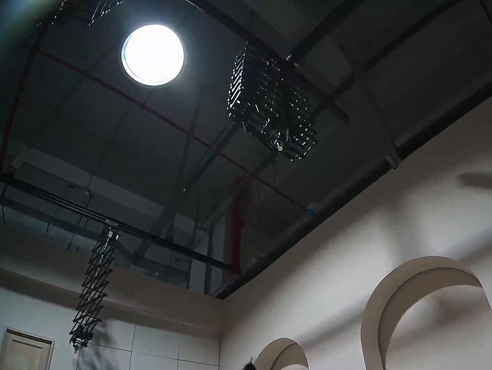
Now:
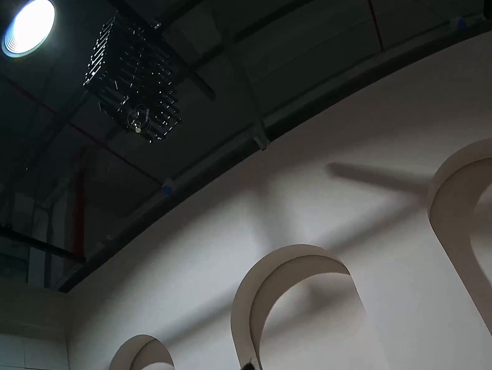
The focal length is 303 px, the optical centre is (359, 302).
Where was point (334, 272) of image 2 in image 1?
[465, 284]
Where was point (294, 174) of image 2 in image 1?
[425, 188]
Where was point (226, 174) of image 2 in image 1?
[361, 194]
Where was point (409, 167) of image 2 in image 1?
out of view
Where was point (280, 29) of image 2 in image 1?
[405, 53]
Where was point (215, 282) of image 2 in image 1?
[349, 293]
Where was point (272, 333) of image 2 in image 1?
[400, 343]
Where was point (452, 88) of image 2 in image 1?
out of view
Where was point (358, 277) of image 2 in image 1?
[490, 289]
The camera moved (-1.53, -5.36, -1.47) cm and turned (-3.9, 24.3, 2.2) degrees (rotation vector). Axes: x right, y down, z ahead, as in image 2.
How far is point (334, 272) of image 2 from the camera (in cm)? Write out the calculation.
Same point in image 1: (465, 284)
Lens distortion: small
Without the rotation = (465, 284) rotated by (3.9, -24.3, -2.2) degrees = (331, 263)
Parallax in y = 263 − 272 = -9 px, too small to triangulate
Depth by eye ≈ 185.6 cm
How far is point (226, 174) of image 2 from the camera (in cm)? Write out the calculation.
Same point in image 1: (361, 194)
Lens distortion: too large to triangulate
Depth by eye ≈ 206.0 cm
